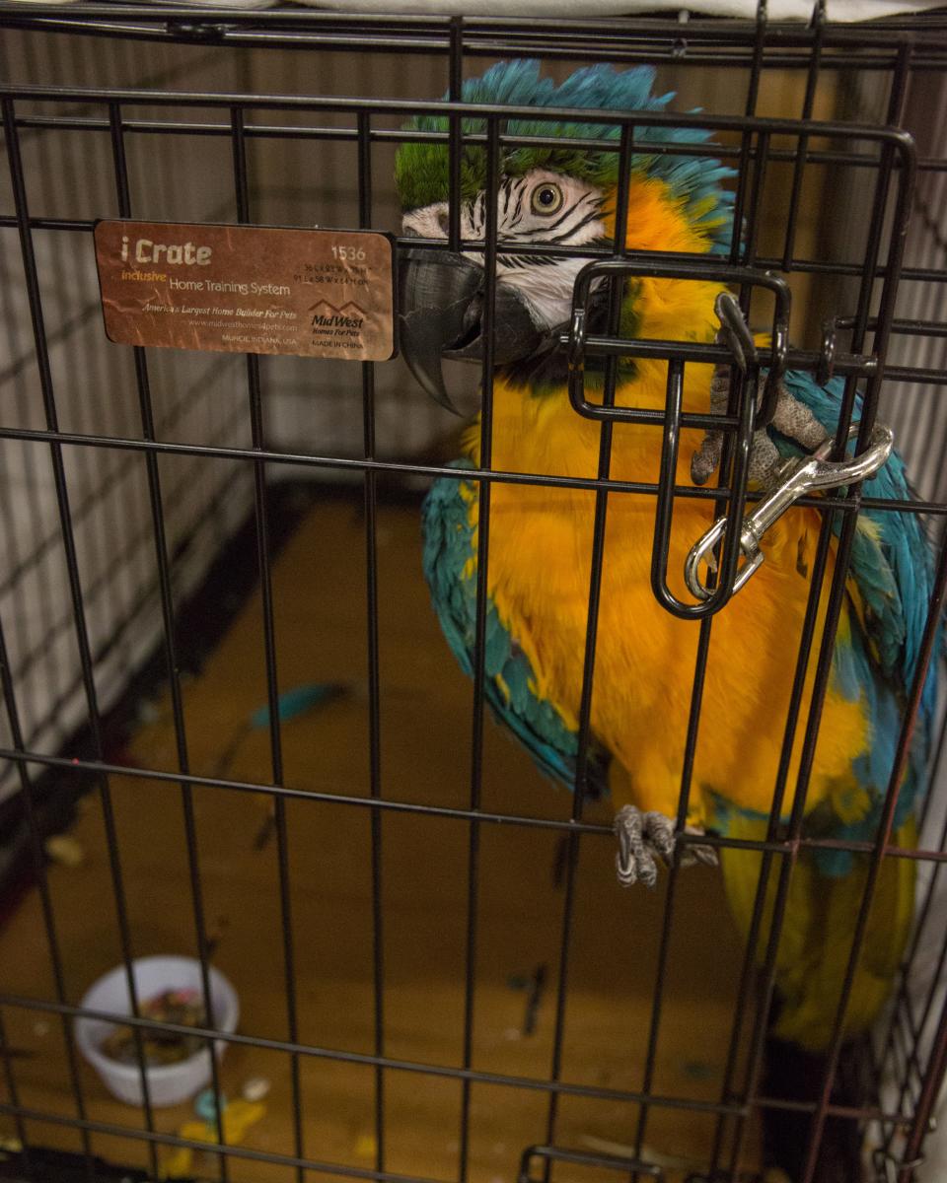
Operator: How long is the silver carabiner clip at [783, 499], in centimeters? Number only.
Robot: 8.6
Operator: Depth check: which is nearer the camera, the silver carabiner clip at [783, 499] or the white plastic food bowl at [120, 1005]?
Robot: silver carabiner clip
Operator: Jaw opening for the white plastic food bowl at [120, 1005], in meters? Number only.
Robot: 0.082
